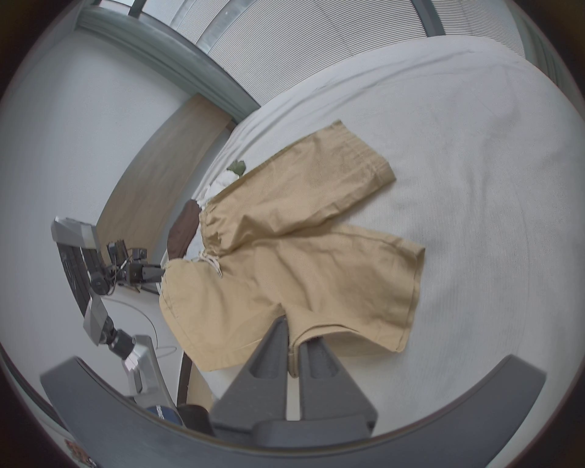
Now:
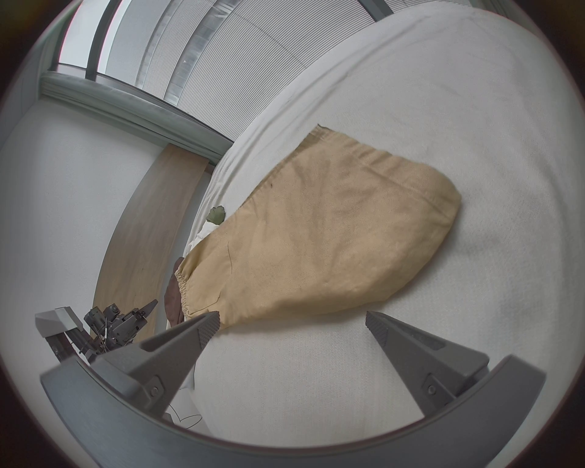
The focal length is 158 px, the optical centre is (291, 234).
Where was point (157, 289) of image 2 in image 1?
[159, 226]
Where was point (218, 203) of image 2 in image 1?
[239, 158]
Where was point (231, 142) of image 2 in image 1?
[258, 105]
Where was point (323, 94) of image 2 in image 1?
[353, 93]
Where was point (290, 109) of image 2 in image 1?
[323, 95]
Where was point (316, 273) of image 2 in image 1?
[314, 204]
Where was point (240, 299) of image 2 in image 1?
[257, 220]
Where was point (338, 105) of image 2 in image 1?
[359, 107]
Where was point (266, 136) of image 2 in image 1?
[296, 112]
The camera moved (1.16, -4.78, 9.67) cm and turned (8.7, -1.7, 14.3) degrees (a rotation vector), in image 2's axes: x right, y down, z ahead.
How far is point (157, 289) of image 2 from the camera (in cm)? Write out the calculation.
Same point in image 1: (159, 226)
Lens distortion: too large to triangulate
Estimated depth ≈ 70.7 cm
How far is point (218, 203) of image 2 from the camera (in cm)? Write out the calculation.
Same point in image 1: (239, 158)
Lens distortion: too large to triangulate
Estimated depth ≈ 58.2 cm
